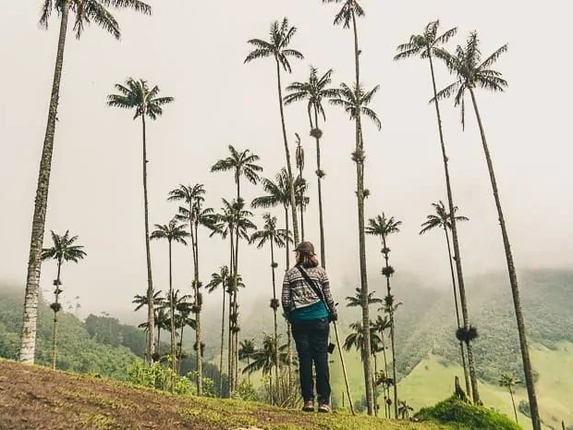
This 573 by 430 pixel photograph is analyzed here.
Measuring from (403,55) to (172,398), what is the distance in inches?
1120

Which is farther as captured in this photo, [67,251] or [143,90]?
[67,251]

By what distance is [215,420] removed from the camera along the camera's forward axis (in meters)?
4.09

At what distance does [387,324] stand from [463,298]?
97.9ft

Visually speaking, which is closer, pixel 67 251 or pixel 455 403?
pixel 455 403

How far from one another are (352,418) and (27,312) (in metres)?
9.18

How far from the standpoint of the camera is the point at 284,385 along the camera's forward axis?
9469mm

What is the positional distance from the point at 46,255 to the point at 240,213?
21.2 m

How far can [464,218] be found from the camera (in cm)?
3387

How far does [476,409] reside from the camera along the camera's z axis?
552 centimetres

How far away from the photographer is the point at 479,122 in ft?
76.7

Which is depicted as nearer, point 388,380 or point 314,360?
point 314,360

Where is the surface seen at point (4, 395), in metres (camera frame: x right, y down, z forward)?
(-2.76, 1.76, 3.87)

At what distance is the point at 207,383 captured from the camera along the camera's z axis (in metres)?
36.6

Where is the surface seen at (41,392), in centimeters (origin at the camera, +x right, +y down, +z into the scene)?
(-258, 187, 416)

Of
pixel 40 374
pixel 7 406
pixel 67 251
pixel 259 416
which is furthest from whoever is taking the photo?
pixel 67 251

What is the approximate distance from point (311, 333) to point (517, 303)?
18.2m

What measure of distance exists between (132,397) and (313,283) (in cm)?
280

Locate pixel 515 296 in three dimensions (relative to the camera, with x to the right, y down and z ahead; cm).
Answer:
(1201, 428, 2034)

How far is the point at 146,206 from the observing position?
96.7 ft

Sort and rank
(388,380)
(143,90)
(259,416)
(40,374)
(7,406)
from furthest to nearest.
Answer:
(388,380) > (143,90) > (40,374) > (259,416) > (7,406)

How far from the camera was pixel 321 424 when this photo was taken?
4461 mm

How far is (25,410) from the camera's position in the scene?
136 inches
